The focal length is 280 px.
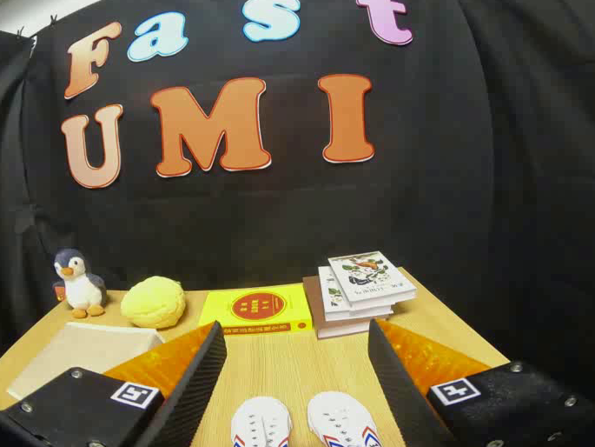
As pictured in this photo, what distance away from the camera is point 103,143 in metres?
0.790

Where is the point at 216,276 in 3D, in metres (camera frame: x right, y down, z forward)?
(-0.276, 0.209, 0.937)

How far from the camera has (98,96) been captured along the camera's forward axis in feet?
2.413

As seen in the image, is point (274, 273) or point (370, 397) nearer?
point (370, 397)

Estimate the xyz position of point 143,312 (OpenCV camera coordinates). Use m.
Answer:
(-0.358, 0.244, 0.571)

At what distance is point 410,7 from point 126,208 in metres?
1.327

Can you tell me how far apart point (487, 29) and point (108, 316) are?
161.6cm

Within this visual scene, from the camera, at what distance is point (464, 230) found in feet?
2.919

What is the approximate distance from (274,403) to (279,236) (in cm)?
61.2

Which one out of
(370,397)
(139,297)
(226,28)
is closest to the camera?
(370,397)

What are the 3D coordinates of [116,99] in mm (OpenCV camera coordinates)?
(-622, -476, 746)

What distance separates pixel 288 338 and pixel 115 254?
30.01 inches

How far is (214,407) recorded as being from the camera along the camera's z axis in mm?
374

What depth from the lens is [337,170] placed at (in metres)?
0.854

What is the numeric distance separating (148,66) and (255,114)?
1.445 feet

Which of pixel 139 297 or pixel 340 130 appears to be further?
pixel 340 130

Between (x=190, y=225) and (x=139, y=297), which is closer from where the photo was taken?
(x=139, y=297)

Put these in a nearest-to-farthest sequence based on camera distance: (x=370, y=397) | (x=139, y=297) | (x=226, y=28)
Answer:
(x=370, y=397) → (x=139, y=297) → (x=226, y=28)

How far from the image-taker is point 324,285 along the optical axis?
686mm

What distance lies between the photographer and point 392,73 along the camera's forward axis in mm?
766

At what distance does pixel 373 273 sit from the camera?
669mm

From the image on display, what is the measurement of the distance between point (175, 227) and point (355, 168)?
62.2 centimetres

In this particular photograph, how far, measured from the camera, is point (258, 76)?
755mm
